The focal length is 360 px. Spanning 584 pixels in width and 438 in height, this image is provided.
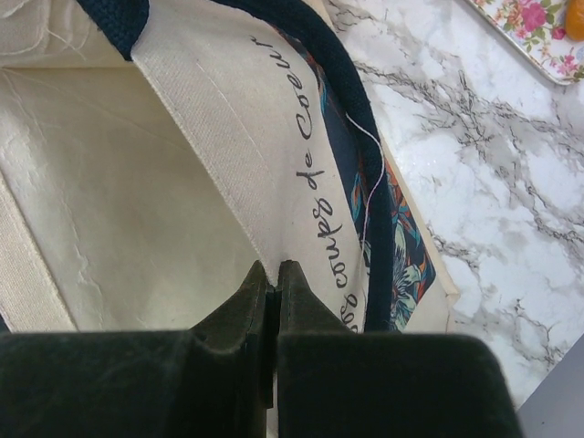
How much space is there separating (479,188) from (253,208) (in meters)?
0.343

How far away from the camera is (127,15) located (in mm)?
113

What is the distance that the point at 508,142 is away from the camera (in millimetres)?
379

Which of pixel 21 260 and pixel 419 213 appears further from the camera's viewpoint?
pixel 419 213

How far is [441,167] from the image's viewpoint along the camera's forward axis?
385 millimetres

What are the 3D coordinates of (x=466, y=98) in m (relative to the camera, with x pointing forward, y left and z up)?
(0.373, -0.181, 0.129)

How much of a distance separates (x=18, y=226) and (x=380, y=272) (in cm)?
21.8

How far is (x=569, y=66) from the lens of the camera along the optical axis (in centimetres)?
36.2

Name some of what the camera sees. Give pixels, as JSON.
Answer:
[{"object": "beige canvas tote", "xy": [136, 200]}]

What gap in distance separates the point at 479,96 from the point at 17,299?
0.431 meters

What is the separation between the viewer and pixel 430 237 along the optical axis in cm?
39.6

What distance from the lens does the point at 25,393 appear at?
31mm

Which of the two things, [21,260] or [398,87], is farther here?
[398,87]

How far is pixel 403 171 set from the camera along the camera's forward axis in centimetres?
38.7

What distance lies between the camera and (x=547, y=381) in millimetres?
421

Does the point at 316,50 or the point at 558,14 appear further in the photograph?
the point at 558,14

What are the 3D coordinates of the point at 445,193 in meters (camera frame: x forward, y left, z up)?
(0.390, -0.165, 0.030)

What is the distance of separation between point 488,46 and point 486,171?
128 millimetres
